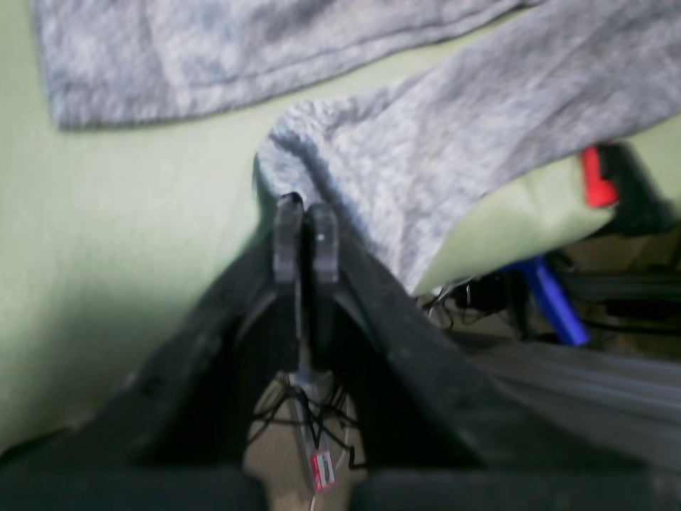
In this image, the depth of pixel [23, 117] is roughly 3.8 inches.
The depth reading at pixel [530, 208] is 7.2 inches.
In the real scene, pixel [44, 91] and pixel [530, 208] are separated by 7.4 inches, point to point.
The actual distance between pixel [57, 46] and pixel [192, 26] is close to 1.5 inches.
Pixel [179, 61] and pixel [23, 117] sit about 1.8 inches from each other.
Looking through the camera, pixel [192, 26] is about 4.5 inches away.
